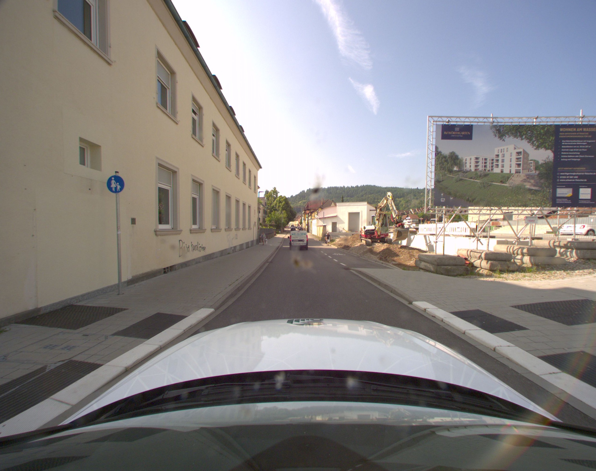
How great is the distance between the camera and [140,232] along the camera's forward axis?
6400mm

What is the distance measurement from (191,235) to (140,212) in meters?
3.28

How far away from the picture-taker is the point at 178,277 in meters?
7.04

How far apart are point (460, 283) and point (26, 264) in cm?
921

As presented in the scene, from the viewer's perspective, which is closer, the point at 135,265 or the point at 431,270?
the point at 135,265

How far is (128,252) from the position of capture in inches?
233

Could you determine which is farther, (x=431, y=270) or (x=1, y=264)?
(x=431, y=270)

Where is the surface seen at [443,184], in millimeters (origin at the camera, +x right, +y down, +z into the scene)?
(5283, -1841, 8315)

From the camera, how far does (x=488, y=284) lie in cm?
579

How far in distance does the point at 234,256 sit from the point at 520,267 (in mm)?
12973

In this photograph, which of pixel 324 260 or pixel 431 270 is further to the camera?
pixel 324 260

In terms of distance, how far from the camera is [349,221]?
45.3 metres

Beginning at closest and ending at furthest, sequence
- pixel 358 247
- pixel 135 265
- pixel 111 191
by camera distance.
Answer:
pixel 111 191
pixel 135 265
pixel 358 247

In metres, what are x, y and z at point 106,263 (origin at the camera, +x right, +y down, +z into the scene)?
(-4.63, 0.69, 5.27)

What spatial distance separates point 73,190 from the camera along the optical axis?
14.7 feet

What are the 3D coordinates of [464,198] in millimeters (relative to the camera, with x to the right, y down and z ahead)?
(6064, -1303, 8333)

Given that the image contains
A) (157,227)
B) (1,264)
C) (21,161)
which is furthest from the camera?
(157,227)

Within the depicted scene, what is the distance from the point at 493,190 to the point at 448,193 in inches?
66.9

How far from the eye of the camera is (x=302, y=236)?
2063 centimetres

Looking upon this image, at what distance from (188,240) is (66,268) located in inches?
199

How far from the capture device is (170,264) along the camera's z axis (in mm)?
7999

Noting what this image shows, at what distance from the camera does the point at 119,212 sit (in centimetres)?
543

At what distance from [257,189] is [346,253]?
14.0 meters
